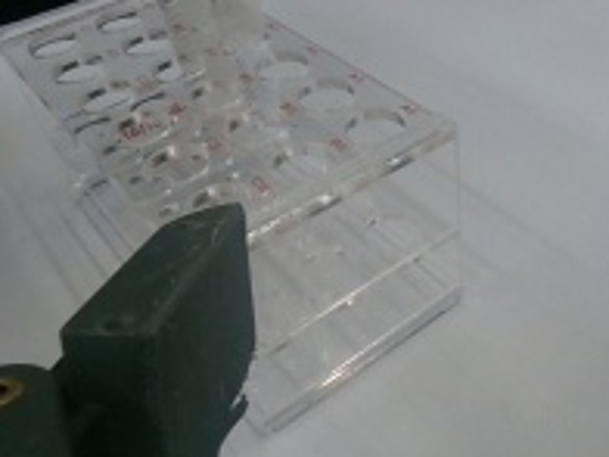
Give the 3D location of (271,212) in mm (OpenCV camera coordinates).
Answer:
(-7, -4, 163)

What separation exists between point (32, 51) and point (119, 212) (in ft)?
0.22

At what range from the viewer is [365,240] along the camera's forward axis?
0.808 ft

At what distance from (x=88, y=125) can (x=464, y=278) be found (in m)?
0.13

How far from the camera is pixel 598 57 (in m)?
0.32

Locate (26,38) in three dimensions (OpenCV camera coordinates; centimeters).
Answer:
(-9.7, -6.7, 26.1)

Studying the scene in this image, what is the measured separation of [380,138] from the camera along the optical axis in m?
0.18

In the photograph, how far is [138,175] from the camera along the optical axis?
0.627 feet

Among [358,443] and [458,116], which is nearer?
[358,443]

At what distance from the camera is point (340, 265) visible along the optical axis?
23.8cm

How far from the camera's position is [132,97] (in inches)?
8.78

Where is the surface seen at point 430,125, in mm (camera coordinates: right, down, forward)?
(34, -27, 179)

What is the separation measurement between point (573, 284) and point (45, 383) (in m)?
0.19

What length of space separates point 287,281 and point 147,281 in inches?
6.07

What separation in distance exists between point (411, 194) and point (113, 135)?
11.4 cm

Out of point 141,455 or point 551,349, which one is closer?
point 141,455

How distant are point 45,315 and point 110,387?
0.20 m

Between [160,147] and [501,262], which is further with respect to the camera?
[501,262]

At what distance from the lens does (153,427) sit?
0.07m

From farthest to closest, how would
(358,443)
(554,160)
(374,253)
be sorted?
(554,160) > (374,253) > (358,443)

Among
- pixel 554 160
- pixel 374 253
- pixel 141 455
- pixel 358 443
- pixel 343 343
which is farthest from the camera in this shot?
pixel 554 160

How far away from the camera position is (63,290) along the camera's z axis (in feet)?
0.86

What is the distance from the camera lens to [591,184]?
0.25 m
